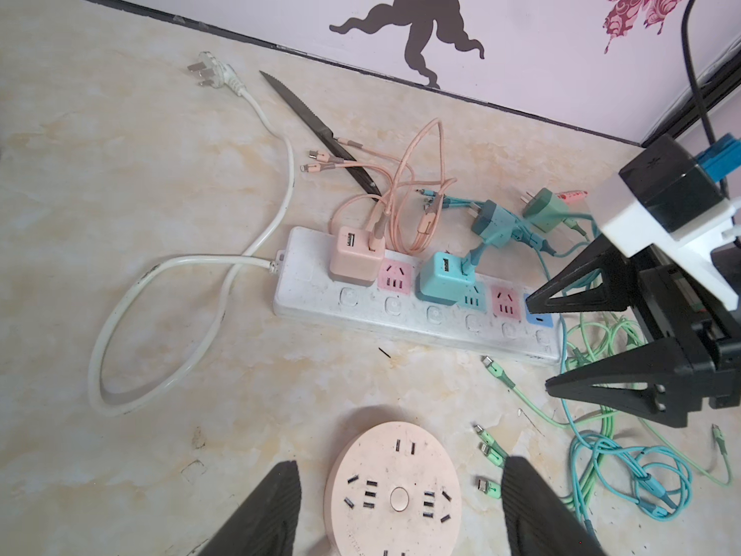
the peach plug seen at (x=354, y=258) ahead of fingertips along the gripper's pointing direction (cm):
18.9
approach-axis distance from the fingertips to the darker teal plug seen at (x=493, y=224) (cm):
34.2
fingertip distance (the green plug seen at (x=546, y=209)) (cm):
44.3
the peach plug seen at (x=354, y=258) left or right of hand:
left
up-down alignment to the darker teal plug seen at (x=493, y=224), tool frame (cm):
down: 3.3
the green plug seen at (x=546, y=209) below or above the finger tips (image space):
above
